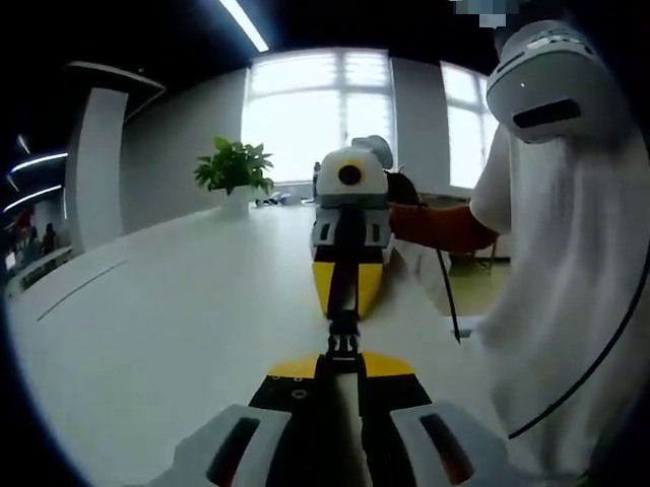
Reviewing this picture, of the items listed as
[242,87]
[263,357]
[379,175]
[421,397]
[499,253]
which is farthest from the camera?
[499,253]

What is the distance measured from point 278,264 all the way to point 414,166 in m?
2.30

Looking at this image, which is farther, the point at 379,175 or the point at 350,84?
the point at 350,84

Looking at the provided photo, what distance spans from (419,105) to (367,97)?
621 mm

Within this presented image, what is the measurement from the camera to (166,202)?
2.27 m

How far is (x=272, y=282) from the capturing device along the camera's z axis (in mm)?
233

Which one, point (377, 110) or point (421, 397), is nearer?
point (421, 397)

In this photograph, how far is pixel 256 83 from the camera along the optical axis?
1928mm

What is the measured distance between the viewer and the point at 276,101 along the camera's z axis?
2.02m

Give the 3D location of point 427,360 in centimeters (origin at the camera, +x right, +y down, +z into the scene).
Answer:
(6.3, 7.2, 12.4)

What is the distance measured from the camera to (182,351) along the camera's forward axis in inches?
4.41

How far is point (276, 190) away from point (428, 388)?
243.6 centimetres

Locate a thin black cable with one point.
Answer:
(450, 297)

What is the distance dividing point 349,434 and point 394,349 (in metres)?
0.07

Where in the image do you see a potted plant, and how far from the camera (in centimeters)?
[235,167], 77.5 centimeters

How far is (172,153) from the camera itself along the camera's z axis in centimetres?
207.7

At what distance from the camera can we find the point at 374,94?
196.6 centimetres

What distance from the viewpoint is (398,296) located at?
0.21 m

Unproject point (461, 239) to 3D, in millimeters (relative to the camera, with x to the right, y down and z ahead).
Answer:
(222, -26, 330)
